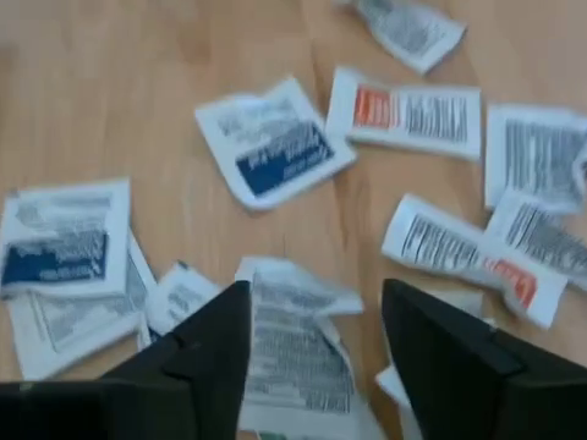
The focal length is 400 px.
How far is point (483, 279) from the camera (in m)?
0.136
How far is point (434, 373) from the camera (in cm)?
7.8
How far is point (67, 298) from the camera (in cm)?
13.9
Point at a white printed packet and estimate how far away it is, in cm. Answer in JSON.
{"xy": [435, 243], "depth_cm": 14.3}
